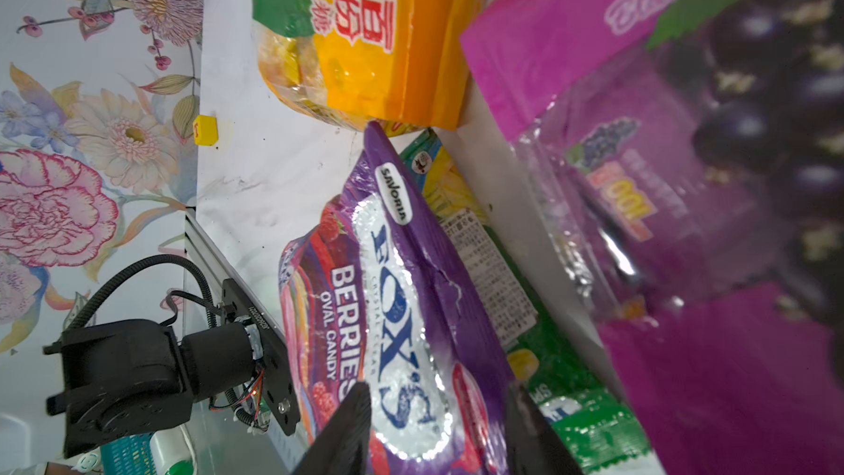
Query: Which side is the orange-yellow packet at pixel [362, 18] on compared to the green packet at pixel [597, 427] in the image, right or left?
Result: Left.
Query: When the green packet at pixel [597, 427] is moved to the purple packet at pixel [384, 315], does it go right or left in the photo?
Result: Left.
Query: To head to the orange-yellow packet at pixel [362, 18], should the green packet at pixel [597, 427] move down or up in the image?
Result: Up.
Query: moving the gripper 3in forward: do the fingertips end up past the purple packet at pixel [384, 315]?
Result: Yes.
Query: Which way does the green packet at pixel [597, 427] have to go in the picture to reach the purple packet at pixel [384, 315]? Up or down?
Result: Up.
